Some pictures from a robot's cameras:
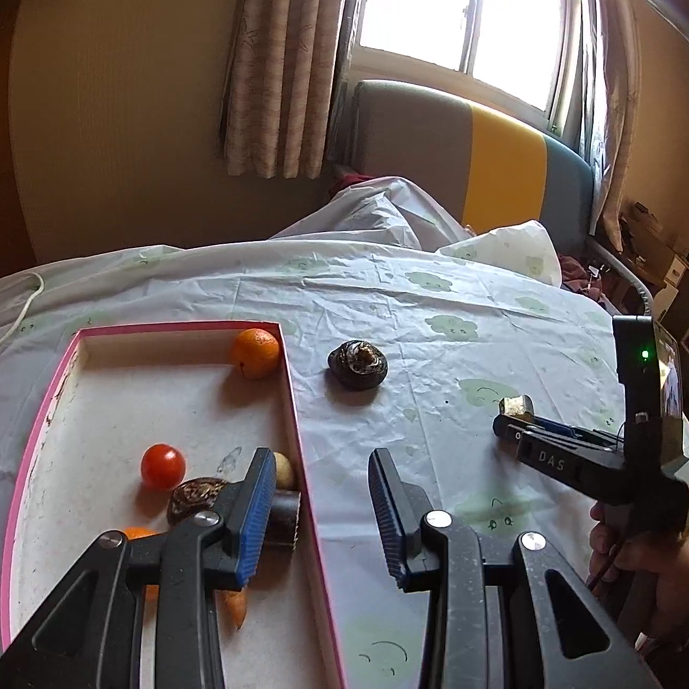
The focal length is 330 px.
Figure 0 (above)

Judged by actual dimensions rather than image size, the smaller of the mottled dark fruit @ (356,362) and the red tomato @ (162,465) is the red tomato.
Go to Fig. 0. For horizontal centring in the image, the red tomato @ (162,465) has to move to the right.
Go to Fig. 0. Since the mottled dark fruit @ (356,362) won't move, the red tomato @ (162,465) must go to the right in the image to meet it.
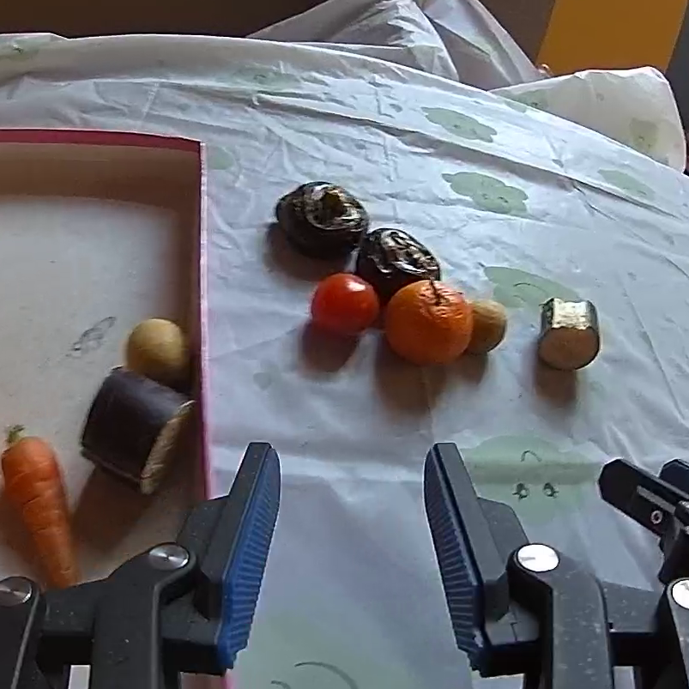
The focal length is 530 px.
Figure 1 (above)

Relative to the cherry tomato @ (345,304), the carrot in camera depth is closer.
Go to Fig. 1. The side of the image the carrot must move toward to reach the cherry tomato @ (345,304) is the right.
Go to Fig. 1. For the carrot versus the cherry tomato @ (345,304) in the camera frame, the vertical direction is down.
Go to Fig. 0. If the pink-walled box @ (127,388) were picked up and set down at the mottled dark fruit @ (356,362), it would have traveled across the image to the right.
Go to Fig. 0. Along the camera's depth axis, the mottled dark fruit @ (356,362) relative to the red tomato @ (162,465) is farther.
